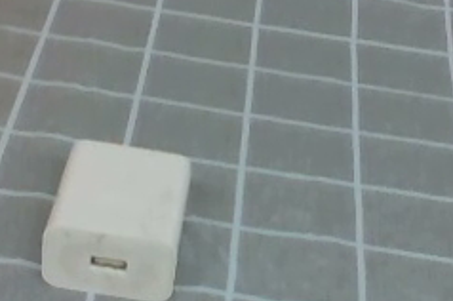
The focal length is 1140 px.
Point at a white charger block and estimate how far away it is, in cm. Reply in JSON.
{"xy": [113, 235], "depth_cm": 38.7}
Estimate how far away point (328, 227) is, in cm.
44.5
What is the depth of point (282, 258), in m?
0.429
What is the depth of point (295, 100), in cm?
50.6
